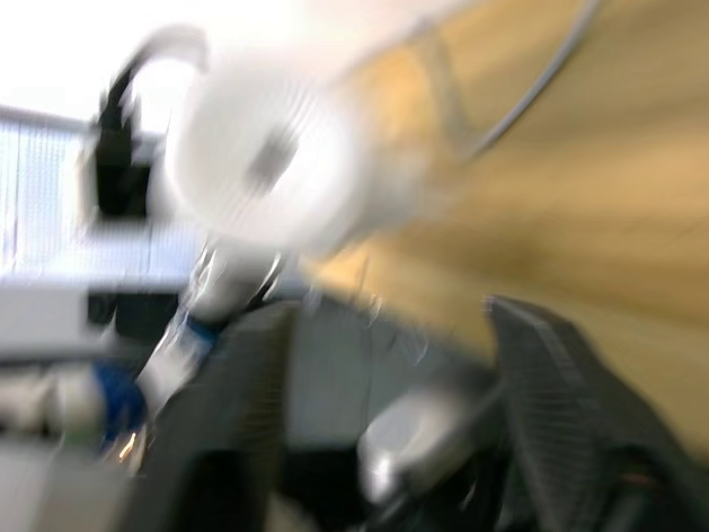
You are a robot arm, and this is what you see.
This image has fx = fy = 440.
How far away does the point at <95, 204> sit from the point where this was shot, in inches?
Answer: It's roughly 9.0 in from the lens.
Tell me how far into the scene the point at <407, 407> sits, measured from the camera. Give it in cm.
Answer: The depth is 46.7 cm.
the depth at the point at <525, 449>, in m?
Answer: 0.077 m or so.
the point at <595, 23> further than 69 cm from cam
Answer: no
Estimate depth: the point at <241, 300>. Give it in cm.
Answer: Somewhere near 36.9 cm.
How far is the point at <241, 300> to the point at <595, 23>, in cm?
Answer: Approximately 33.0 cm.
